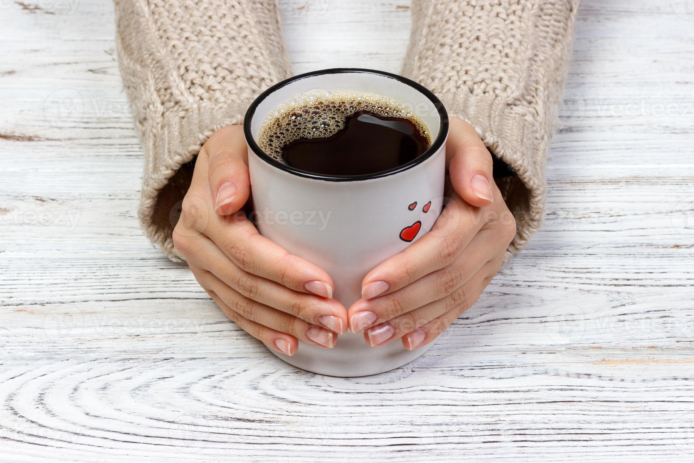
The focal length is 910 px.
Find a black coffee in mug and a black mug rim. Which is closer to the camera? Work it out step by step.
Black coffee in mug: at (343, 133), depth ≈ 41.0 cm
Black mug rim: at (354, 177), depth ≈ 35.8 cm
Comparison: 35.8 < 41.0
Closer: black mug rim
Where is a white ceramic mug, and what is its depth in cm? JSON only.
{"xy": [348, 210], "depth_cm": 36.8}
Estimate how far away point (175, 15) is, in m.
0.551
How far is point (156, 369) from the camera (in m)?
0.443
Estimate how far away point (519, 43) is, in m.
0.540
